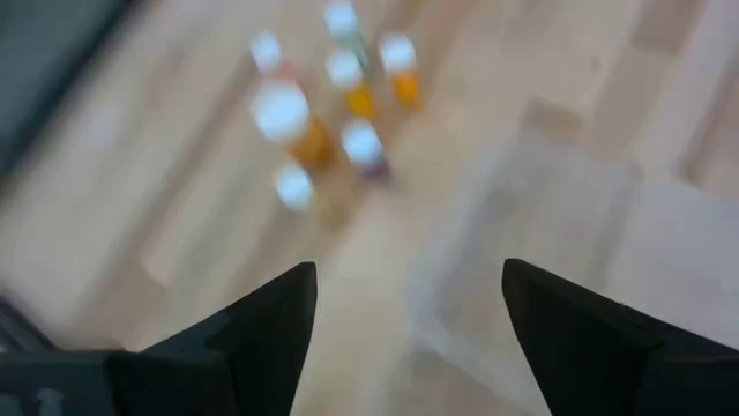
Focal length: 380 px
I want to know how far the surface at (102, 228) is from the surface at (396, 304). Give it in millimetres. Number only.
333
Less than 500mm from the camera: is that where the surface at (172, 244) is? True or false?
True.
Guess how far the surface at (396, 304) is from the lens. Give it in millimetres. Number only.
304
What depth would a depth sensor at the camera report for the surface at (248, 117), in millimetres? Number only.
395
Depth estimate for the surface at (102, 228), please. Give it in millimetres. Number only.
402
closer one? the surface at (359, 281) / the surface at (54, 298)
surface at (359, 281)
